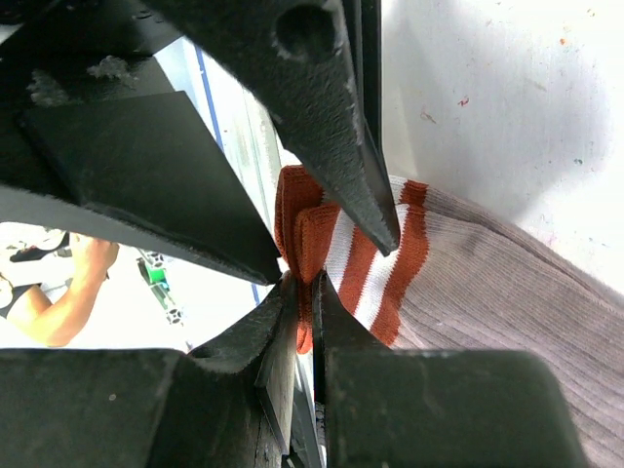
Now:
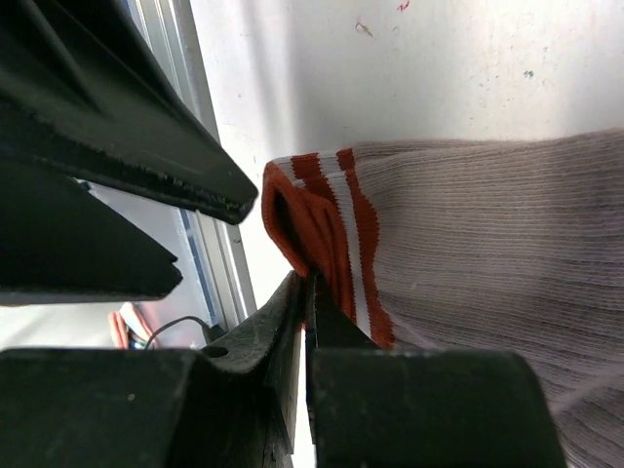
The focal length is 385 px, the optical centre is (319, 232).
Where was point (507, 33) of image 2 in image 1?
[557, 129]
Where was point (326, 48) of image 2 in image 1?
[392, 130]
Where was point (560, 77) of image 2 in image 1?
[606, 165]
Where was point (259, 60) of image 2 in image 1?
hidden
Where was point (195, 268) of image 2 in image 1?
hidden
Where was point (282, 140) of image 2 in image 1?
hidden
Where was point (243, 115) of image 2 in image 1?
hidden
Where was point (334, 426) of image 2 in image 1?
on the gripper
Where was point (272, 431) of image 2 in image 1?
on the gripper
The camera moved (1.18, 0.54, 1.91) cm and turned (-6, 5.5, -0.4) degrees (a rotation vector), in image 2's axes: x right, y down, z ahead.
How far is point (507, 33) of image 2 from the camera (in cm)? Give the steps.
Same point in image 1: (557, 129)
Lens distortion: small
Corrected for the turn = (557, 129) rotated by (6, -5.5, 0.4) degrees = (516, 93)
Disparity in y = 93 - 33 = 60 px
Pixels from centre = 93 - 232 = -139 px
Depth = (focal length · move down - pixels from centre · move ahead) / disparity = (385 · 0.54 - (-139) · 1.91) / 60 = (207.9 - (-265.49)) / 60 = 473.39 / 60 = 7.9 cm
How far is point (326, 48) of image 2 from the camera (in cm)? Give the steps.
Same point in image 1: (392, 130)
Lens distortion: small
Corrected for the turn = (392, 130) rotated by (6, -5.5, 0.4) degrees = (357, 88)
Disparity in y = 88 - 48 = 40 px
Pixels from centre = 88 - 232 = -144 px
Depth = (focal length · move down - pixels from centre · move ahead) / disparity = (385 · 0.54 - (-144) · 1.91) / 40 = (207.9 - (-275.04)) / 40 = 482.94 / 40 = 12.1 cm
